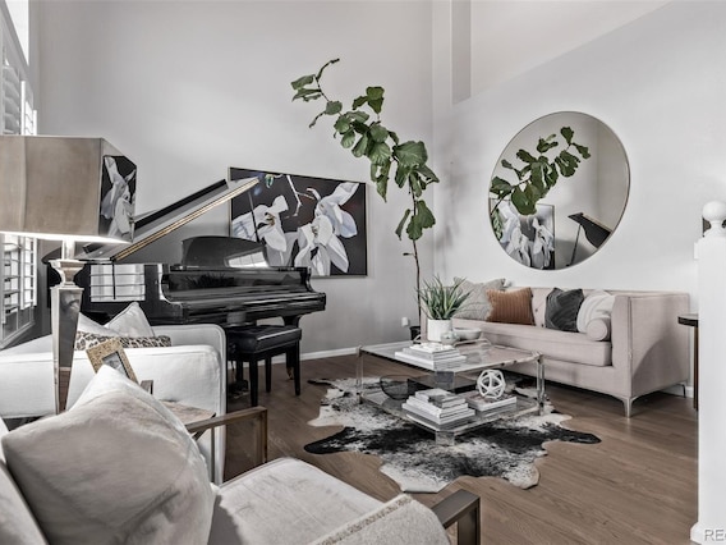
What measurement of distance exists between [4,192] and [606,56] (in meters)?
4.47

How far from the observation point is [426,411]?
2.48 meters

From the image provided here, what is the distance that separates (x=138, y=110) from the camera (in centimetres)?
400

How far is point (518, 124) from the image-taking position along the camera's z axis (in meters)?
4.74

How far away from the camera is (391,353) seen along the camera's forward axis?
115 inches

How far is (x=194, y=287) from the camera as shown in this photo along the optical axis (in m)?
3.19

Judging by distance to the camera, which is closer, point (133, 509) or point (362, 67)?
point (133, 509)

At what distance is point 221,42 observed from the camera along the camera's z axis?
14.3ft

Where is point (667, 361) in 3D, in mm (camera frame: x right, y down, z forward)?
(2164, 630, 3119)

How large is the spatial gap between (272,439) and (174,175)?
8.89ft

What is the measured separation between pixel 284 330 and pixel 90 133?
2381mm

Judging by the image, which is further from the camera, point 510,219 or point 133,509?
point 510,219

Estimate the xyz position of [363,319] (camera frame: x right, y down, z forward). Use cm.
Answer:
(1, 54, 518)

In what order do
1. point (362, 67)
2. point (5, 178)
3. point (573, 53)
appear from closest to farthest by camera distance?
point (5, 178), point (573, 53), point (362, 67)

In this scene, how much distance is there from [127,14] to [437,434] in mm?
4228

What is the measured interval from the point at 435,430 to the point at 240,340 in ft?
4.82

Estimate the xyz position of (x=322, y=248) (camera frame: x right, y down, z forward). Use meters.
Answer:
(-0.43, -0.26, 4.88)

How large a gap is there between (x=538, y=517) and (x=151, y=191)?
3837 millimetres

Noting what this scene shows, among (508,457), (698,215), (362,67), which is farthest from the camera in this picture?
(362,67)

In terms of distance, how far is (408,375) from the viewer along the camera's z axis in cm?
383

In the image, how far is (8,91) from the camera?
2.25 metres

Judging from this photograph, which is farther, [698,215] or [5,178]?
[698,215]

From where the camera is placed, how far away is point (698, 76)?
3.31 m
